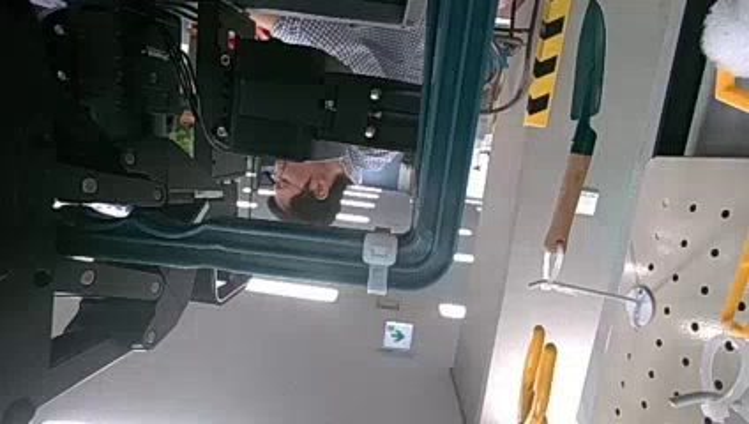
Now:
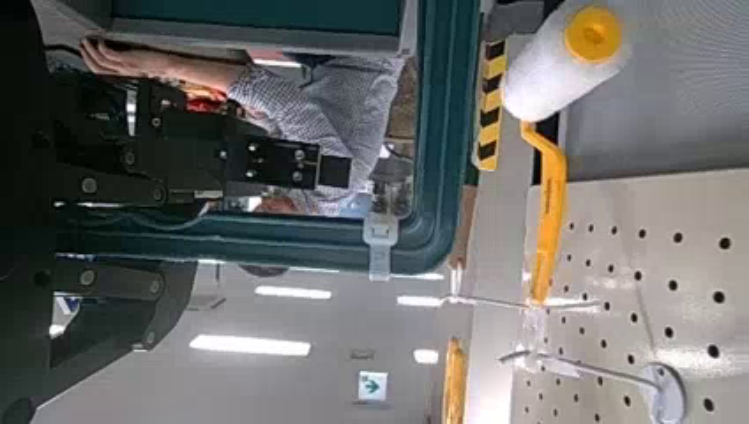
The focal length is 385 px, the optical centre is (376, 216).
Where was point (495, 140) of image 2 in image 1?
[548, 93]
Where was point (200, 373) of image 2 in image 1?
[234, 312]
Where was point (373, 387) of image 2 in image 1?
[399, 337]
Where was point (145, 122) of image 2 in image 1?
[213, 62]
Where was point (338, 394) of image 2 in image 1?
[363, 342]
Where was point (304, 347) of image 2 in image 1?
[331, 293]
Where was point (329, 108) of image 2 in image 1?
[380, 52]
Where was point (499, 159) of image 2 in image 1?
[550, 115]
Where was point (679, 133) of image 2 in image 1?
out of view
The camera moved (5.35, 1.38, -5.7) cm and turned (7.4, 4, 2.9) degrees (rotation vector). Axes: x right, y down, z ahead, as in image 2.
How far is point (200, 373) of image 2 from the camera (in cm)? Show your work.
Same point in image 1: (234, 312)
Lens distortion: small
Without the rotation = (234, 312) rotated by (-7.4, -4, -2.9) degrees = (202, 379)
Parallax in y = 379 - 373 = 6 px, too small to triangulate
Depth by eye ≈ 327.6 cm
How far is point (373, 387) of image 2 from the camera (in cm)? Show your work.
Same point in image 1: (399, 337)
Lens distortion: small
Without the rotation = (399, 337) rotated by (-7.4, -4, -2.9) degrees = (380, 393)
Parallax in x = 380 - 373 = 7 px, too small to triangulate
Depth by eye ≈ 321.4 cm
